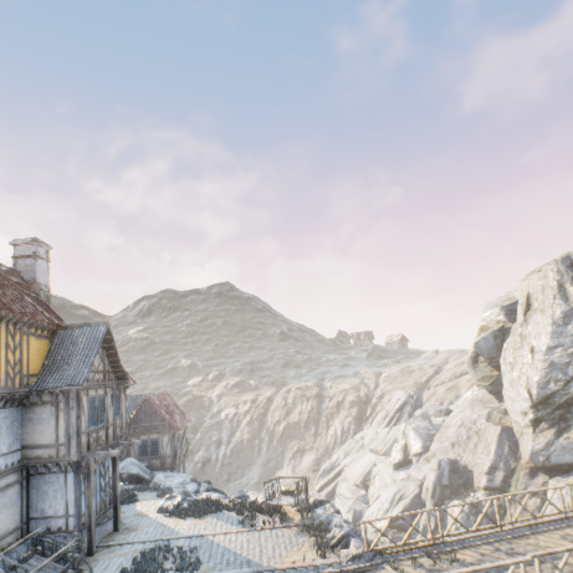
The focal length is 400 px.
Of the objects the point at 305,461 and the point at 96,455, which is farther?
the point at 305,461

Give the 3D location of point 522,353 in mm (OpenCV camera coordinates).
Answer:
(17400, 5208, 30492)

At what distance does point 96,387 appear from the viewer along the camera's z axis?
1788 cm

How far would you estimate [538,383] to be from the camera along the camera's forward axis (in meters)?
27.7

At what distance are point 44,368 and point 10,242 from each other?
24.7 feet

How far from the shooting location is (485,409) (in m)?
36.2

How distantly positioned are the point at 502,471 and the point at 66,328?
1251 inches

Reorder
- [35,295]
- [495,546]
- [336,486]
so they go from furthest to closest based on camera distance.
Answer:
[336,486]
[35,295]
[495,546]

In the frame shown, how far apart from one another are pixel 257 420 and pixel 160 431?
115ft

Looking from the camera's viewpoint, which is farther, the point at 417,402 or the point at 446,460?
the point at 417,402

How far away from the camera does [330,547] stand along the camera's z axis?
578 inches

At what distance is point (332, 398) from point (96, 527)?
178ft

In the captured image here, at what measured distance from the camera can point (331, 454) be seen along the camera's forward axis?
53.7m

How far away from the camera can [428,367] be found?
7470 centimetres

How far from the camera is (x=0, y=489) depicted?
13.8 m

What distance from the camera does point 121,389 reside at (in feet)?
77.1

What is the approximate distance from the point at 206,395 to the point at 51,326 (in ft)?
203

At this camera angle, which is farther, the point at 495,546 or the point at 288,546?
the point at 288,546

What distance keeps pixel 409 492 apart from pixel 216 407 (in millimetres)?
42817

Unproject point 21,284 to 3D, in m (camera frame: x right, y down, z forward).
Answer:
(-12.85, -0.03, 18.47)

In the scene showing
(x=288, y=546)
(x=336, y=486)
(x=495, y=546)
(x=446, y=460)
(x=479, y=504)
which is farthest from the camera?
(x=336, y=486)

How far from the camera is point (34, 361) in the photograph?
1622 centimetres

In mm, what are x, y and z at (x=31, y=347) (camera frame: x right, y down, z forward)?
(-10942, 2683, 16158)
